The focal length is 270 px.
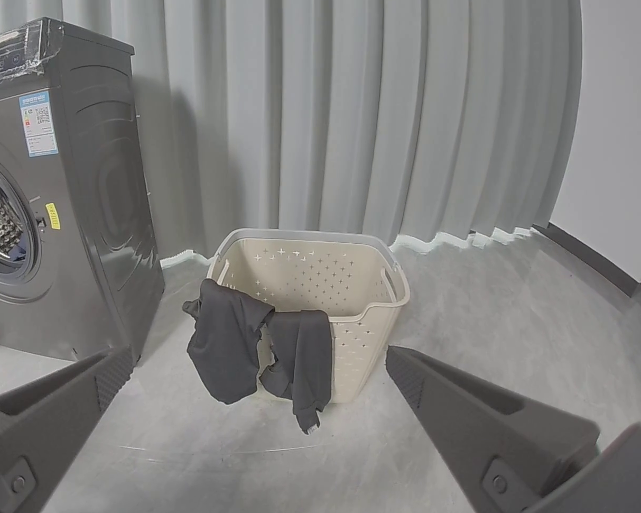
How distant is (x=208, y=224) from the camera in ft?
3.35

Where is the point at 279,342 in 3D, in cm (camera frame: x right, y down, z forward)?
(-6.8, 15.3, 47.9)

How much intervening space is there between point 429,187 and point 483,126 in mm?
382

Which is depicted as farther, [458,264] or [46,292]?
[458,264]

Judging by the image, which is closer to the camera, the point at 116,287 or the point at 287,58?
the point at 116,287

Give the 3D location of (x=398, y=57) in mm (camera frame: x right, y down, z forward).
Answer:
(339, -735, 898)

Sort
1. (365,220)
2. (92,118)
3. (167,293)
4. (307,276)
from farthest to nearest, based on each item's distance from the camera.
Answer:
(365,220), (167,293), (307,276), (92,118)

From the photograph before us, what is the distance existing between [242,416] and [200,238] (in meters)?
0.71

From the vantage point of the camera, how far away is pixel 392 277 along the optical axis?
0.61m

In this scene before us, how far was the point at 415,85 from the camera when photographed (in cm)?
94.0

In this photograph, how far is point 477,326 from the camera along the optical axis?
951 mm

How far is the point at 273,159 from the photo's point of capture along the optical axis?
986 mm

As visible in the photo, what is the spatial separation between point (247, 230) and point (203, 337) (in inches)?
11.28

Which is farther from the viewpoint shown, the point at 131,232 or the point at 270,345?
the point at 131,232

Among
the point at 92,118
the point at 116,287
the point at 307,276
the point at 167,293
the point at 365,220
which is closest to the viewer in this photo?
the point at 92,118

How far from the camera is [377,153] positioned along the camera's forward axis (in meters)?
1.12

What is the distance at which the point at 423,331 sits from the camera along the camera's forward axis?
3.021ft

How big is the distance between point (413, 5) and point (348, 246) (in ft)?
3.08

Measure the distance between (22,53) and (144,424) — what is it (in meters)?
0.81

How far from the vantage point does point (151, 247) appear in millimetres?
783

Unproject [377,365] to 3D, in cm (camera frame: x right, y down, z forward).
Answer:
(17.0, 31.1, 79.3)

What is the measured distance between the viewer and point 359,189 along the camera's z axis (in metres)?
1.14

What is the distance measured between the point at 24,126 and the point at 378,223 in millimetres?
1266
